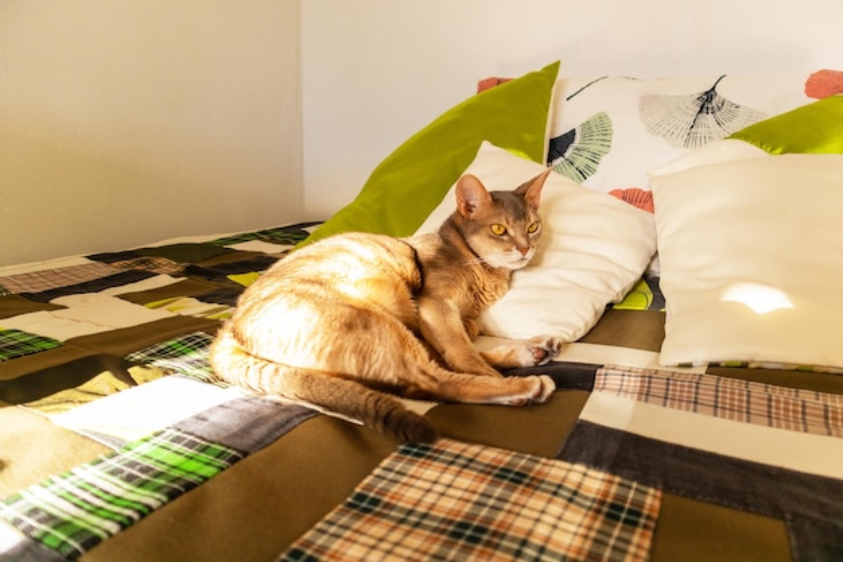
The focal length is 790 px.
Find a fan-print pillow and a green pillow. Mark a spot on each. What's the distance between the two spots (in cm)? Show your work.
Fan-print pillow: pixel (659, 119), depth ~ 122.9 cm
Green pillow: pixel (447, 157), depth ~ 127.3 cm
Offset in the image plane ~ 33.0 cm
Depth offset = 127.3 - 122.9 = 4.4 cm
Distance = sqrt(offset in the image plane**2 + depth offset**2) = sqrt(33.0**2 + 4.4**2) = 33.3 cm
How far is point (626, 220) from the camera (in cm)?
108.5
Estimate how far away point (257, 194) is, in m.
1.89
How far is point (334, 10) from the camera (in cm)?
185.0
